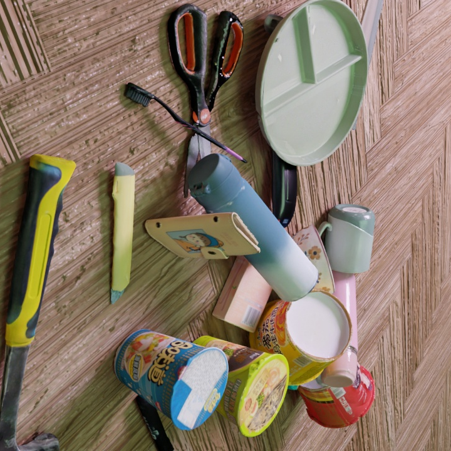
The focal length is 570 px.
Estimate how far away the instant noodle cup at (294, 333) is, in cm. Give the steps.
Opposite edges: (263, 351), (327, 292)
Physical size across the view ≈ 13.0 cm
Apparent size = sqrt((327 - 263)^2 + (351 - 292)^2) = 87 px
Depth = focal length * physical size / apparent size = 570 * 13.0 / 87 = 85.2 cm
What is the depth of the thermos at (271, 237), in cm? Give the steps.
Opposite edges: (197, 162), (310, 291)
Physical size across the view ≈ 21.6 cm
Apparent size = sqrt((310 - 197)^2 + (291 - 162)^2) = 171 px
Depth = focal length * physical size / apparent size = 570 * 21.6 / 171 = 72.0 cm
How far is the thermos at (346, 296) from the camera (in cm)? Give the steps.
Opposite edges: (350, 273), (338, 387)
Physical size across the view ≈ 19.7 cm
Apparent size = sqrt((350 - 338)^2 + (387 - 273)^2) = 115 px
Depth = focal length * physical size / apparent size = 570 * 19.7 / 115 = 97.6 cm
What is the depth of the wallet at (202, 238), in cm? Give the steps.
Opposite edges: (151, 237), (250, 231)
Physical size across the view ≈ 11.6 cm
Apparent size = sqrt((250 - 151)^2 + (237 - 231)^2) = 99 px
Depth = focal length * physical size / apparent size = 570 * 11.6 / 99 = 66.8 cm
